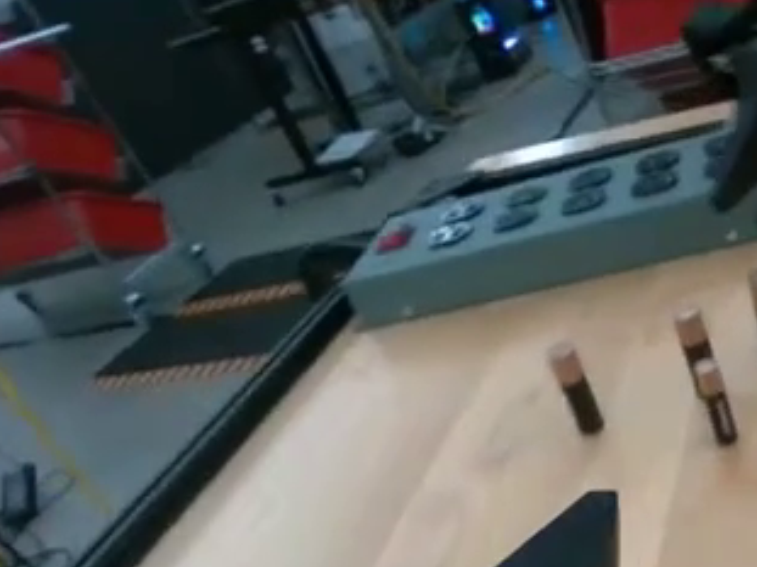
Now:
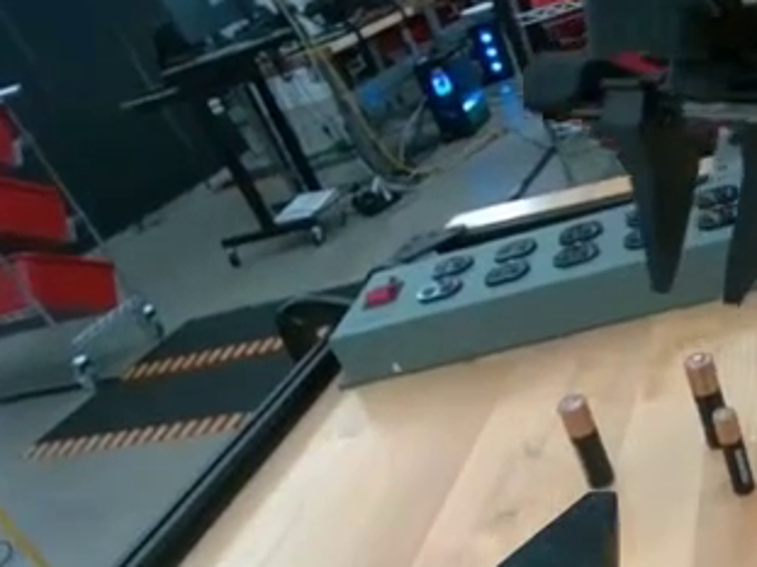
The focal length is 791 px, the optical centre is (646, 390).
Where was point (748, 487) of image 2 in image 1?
[730, 438]
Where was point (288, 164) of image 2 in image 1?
[331, 104]
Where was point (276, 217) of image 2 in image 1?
[318, 158]
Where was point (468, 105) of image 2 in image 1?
[509, 43]
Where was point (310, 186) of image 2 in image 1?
[352, 126]
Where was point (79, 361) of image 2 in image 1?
[132, 298]
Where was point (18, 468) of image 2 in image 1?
[77, 401]
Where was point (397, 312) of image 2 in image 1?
[408, 257]
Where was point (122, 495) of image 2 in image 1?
[173, 429]
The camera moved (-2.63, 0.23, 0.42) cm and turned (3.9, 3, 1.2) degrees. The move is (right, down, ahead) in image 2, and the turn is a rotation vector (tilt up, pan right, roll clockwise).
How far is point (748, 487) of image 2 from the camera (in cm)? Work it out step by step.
Match in image 1: (730, 438)
Lens distortion: small
Without the rotation = (730, 438) rotated by (-3.9, -3, -1.2) degrees = (690, 491)
Shift in x = 690 - 748 = -58 px
Pixels from centre = 690 - 646 = 44 px
Depth = (focal length × move right - pixels from centre × move ahead) / shift = (791 × (-2.63) - 44 × 0.42) / (-58) = (-2080.33 - 18.48) / (-58) = -2098.81 / (-58) = 36.2 cm
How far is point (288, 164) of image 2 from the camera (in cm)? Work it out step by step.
Match in image 1: (331, 104)
Lens distortion: small
Without the rotation = (331, 104) rotated by (-3.9, -3, -1.2) degrees = (284, 165)
Shift in x = 284 - 288 = -4 px, too small to triangulate
Depth ≈ 487.1 cm
